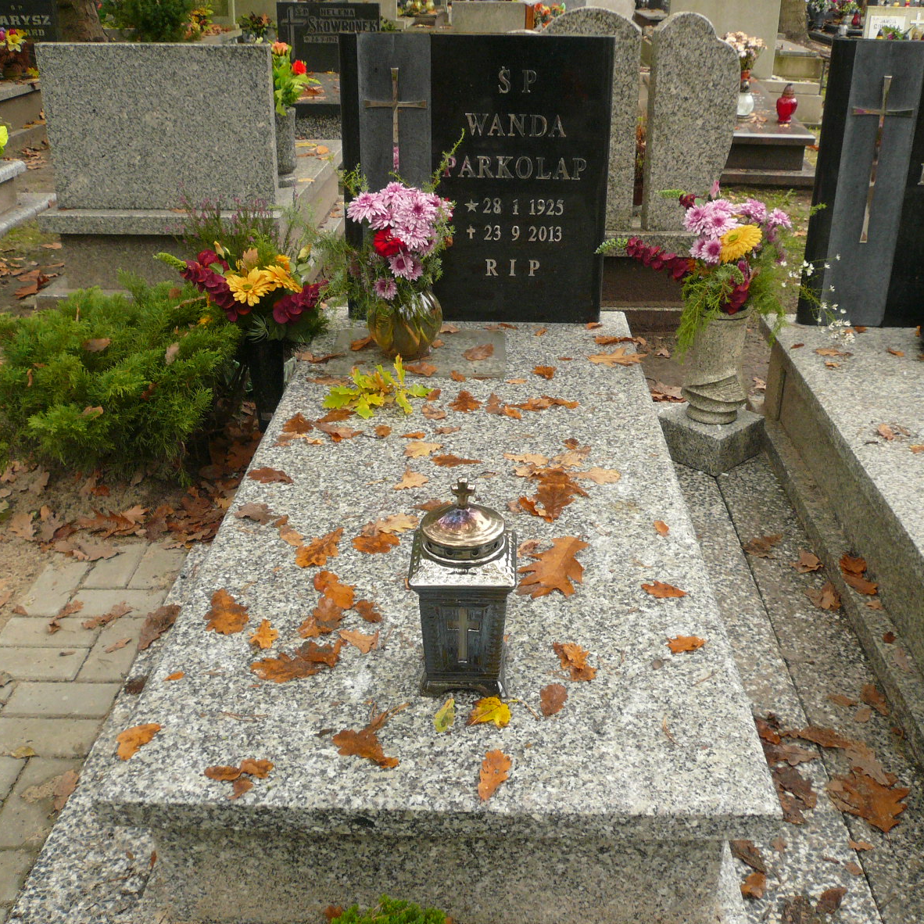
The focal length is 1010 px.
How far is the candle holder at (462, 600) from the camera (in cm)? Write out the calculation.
Edges: (462, 479), (462, 688)
Actual span ~ 30.1 cm
Span in the image = 688 - 479 = 209 px
Depth = focal length * actual span / span in the image = 1010 * 30.1 / 209 = 145.5 cm
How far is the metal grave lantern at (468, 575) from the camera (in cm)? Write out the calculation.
Edges: (462, 480), (462, 688)
Actual span ~ 30.0 cm
Span in the image = 688 - 480 = 208 px
Depth = focal length * actual span / span in the image = 1010 * 30.0 / 208 = 145.7 cm
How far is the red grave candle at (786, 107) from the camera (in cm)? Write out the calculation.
Edges: (786, 84), (786, 125)
Actual span ~ 24.1 cm
Span in the image = 125 - 84 = 41 px
Depth = focal length * actual span / span in the image = 1010 * 24.1 / 41 = 593.7 cm
